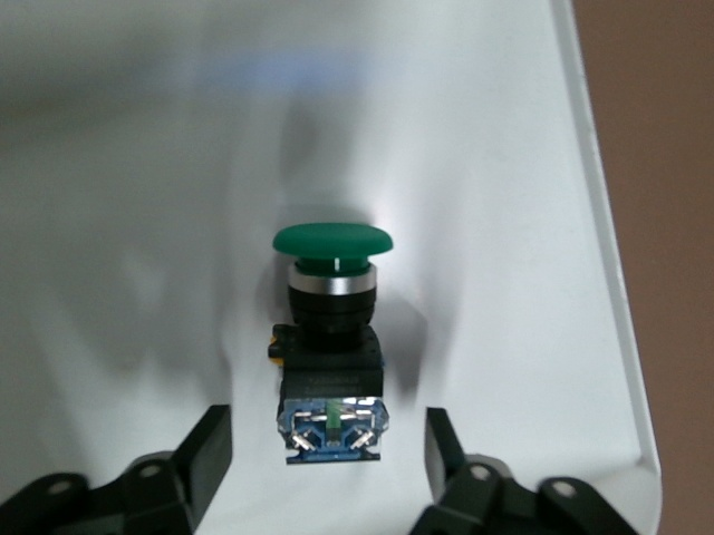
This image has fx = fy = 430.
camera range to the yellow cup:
not in the image
pixel of the button:
(331, 323)
Euclidean distance the spot at (15, 285) to the spot at (78, 161):
5.0 centimetres
